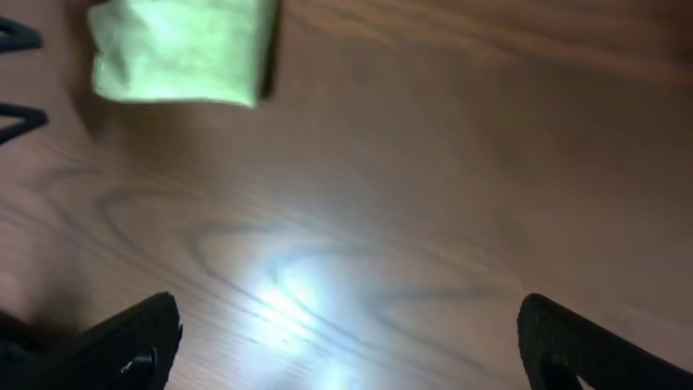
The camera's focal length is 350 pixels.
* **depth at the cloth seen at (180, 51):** 30.4 centimeters
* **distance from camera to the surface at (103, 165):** 37.4 centimeters
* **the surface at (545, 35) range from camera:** 27.0 centimeters
